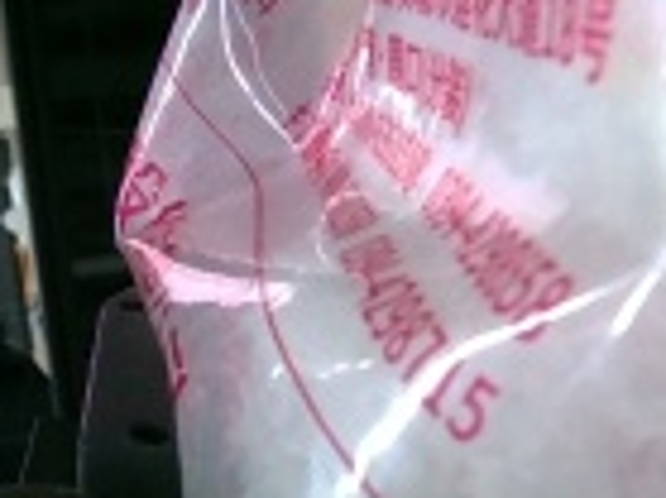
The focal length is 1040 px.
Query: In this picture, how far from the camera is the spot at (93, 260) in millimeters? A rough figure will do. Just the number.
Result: 1627
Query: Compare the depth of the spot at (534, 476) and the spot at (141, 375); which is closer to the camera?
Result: spot at (534, 476)
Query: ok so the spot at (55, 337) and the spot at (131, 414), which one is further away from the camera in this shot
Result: spot at (55, 337)
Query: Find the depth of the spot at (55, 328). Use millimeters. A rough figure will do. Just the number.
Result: 1248
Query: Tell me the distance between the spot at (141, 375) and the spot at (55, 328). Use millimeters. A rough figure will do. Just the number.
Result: 1185
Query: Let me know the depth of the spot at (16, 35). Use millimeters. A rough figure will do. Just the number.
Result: 1177
